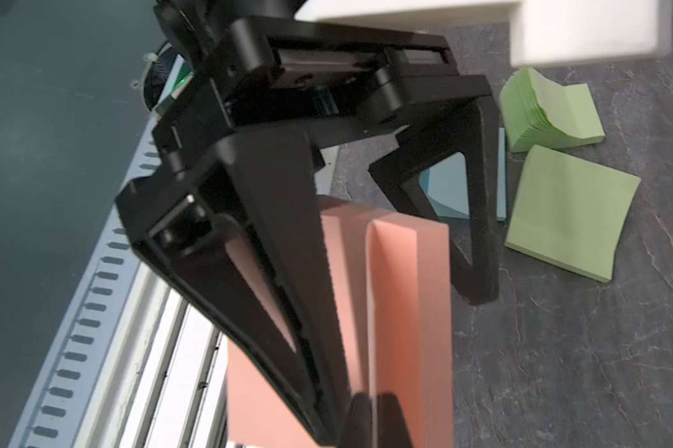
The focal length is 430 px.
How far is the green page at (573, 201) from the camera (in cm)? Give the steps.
Actual size ≈ 7.6 cm
Edge pixels: (554, 263), (586, 161)
Size in the image = √((586 − 554)² + (263 − 161)²) = 107 px
Depth = focal length × actual size ÷ size in the image = 430 × 7.6 ÷ 107 = 30.5 cm
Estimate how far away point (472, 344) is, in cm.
31.2
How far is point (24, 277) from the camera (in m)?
0.339
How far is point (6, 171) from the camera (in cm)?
37.7
